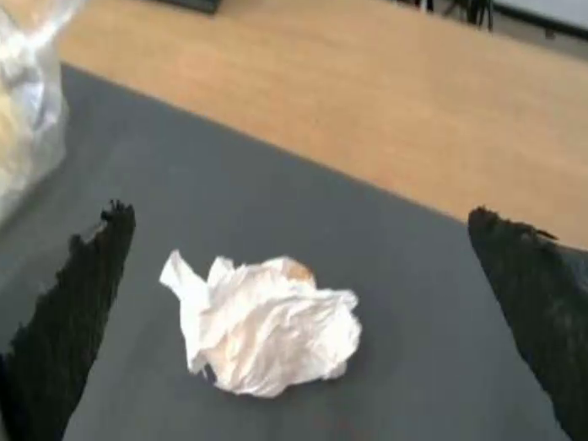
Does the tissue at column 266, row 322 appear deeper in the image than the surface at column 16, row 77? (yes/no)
no
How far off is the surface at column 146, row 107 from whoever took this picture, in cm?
31.2cm or so.
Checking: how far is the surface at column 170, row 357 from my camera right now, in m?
Estimated at 0.209m.
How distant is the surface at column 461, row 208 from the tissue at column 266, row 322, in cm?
They're about 18.7cm apart.
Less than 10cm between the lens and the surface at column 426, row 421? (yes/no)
no
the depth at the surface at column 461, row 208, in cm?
It's roughly 31.3cm from the lens.
